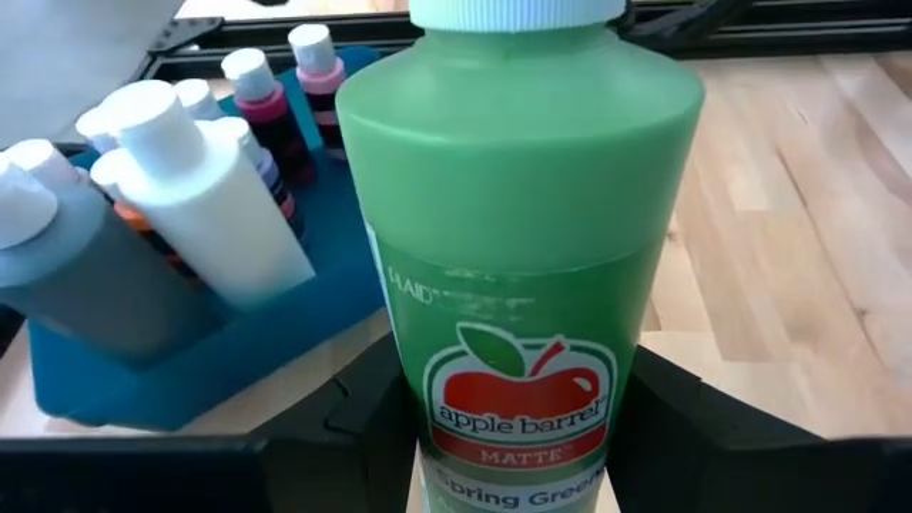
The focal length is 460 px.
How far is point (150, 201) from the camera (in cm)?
17.6
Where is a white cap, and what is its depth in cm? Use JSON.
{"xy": [245, 64], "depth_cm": 29.0}
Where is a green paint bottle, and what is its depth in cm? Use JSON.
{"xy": [517, 126], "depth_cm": 4.7}
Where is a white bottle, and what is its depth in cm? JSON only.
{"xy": [194, 187], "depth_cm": 17.8}
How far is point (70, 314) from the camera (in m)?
0.176
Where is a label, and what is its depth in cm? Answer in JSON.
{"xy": [515, 339], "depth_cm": 6.1}
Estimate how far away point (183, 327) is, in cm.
22.0
